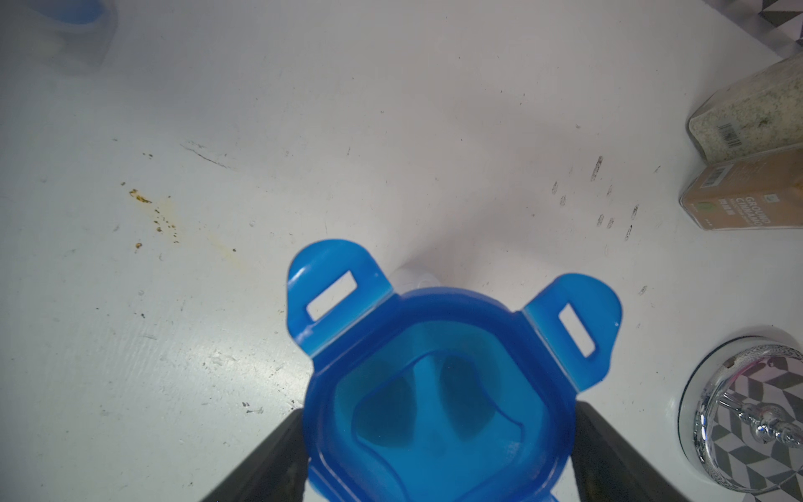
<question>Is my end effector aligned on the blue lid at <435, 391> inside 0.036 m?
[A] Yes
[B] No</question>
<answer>A</answer>
